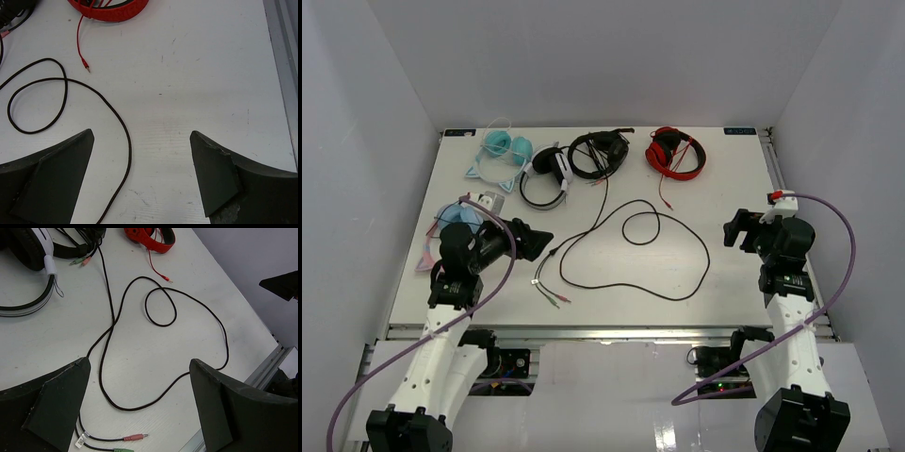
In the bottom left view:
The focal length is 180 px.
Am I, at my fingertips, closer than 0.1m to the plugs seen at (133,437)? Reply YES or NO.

NO

